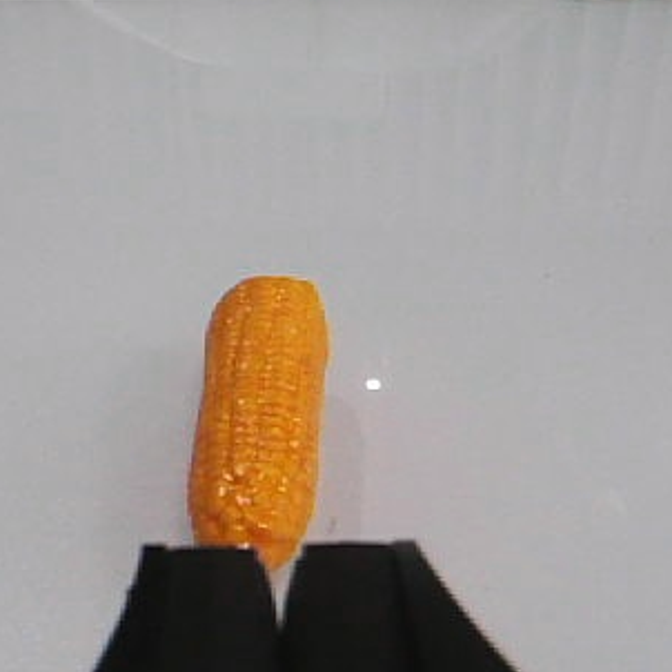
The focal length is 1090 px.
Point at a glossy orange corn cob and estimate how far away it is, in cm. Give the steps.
Position in the image: (265, 403)
Endpoints: (198, 414), (322, 428)
Size in pixels = √((322 - 198)² + (428 - 414)²) = 125 px
True size ≈ 4.0 cm
Depth = focal length × true size / size in pixels = 1090 × 4.0 / 125 = 34.9 cm
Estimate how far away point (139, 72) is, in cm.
72.1
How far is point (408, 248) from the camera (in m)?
0.508
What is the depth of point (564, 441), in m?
0.385
